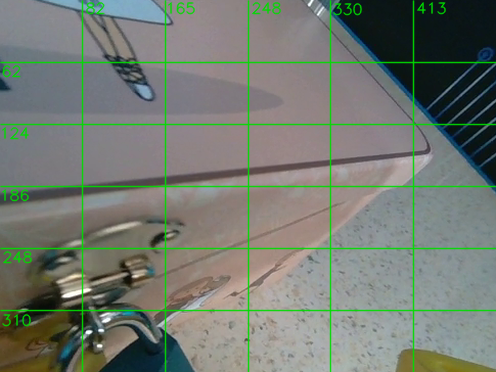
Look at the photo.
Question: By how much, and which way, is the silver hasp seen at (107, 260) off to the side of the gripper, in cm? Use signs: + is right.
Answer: -2.2

